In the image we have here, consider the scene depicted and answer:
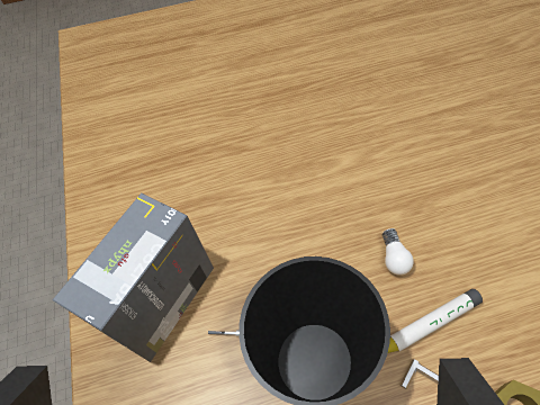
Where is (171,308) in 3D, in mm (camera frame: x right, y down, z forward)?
(-79, 86, 367)

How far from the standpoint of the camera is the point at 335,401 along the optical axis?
24.7cm

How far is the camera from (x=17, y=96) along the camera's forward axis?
5.939 feet

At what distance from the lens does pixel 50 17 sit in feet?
6.74

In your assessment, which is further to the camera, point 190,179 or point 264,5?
point 264,5

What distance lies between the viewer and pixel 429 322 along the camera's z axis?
1.163 feet

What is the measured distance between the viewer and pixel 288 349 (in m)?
0.36

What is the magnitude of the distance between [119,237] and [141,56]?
1.068ft

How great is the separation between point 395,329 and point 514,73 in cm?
33.8

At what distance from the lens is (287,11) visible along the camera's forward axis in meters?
0.59

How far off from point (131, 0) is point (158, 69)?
1.77 metres

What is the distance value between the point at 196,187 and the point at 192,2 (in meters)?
0.30

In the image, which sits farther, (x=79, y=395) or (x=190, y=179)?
(x=190, y=179)

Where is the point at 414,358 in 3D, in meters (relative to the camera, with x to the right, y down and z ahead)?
(0.116, 0.126, 0.355)

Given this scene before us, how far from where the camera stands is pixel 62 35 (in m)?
0.60

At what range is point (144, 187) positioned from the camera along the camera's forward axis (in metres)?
0.46
